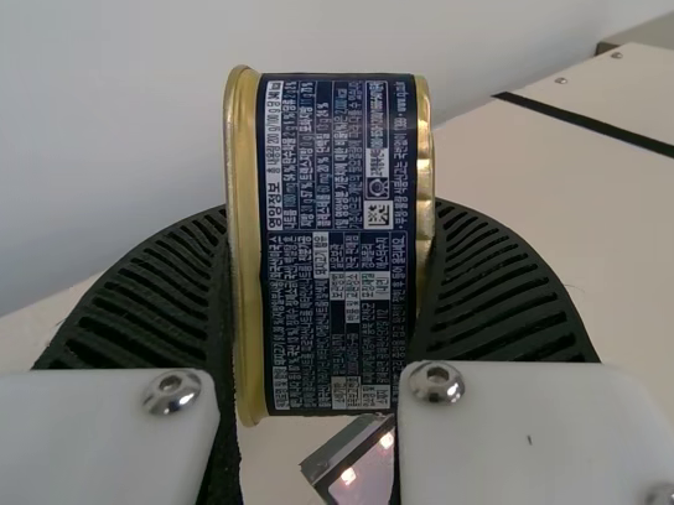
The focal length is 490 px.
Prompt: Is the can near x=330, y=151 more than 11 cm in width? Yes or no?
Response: no

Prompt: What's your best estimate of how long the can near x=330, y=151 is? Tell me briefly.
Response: Probably 7.8 cm.

